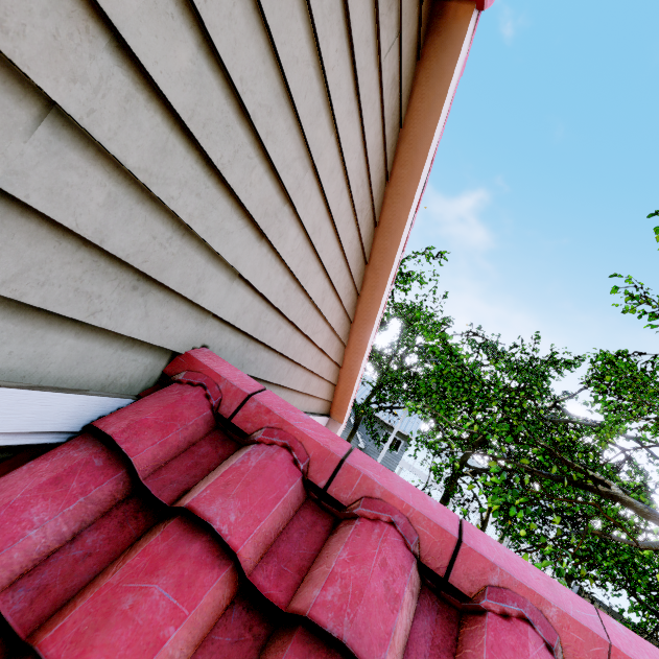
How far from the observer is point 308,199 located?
1999 mm

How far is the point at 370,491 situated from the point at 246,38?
5.71 feet

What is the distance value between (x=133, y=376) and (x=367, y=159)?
205 centimetres

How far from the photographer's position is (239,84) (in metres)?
1.23

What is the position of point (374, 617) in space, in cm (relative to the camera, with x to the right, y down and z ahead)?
(13, 85, 99)

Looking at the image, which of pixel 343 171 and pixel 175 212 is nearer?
pixel 175 212

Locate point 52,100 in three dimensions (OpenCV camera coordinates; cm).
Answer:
(-69, -57, 83)

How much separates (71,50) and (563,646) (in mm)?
2198

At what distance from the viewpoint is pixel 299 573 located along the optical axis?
1.10m

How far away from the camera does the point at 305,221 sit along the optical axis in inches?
81.6

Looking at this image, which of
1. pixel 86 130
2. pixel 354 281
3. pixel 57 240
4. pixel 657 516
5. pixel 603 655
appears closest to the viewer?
pixel 86 130

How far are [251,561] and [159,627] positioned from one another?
279 millimetres

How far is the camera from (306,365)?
11.0 feet

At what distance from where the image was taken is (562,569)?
3171 millimetres

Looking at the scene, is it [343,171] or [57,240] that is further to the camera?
[343,171]

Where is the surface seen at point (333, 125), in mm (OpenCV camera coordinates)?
(23, -1147, 1877)

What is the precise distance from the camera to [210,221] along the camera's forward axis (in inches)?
56.4

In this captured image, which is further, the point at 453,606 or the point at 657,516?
the point at 657,516

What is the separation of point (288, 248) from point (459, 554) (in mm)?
1723

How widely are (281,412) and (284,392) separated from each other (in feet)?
5.66

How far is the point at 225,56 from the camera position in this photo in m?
1.14

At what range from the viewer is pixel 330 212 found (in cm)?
231

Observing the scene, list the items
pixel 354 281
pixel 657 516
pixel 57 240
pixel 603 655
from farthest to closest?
pixel 657 516 → pixel 354 281 → pixel 603 655 → pixel 57 240
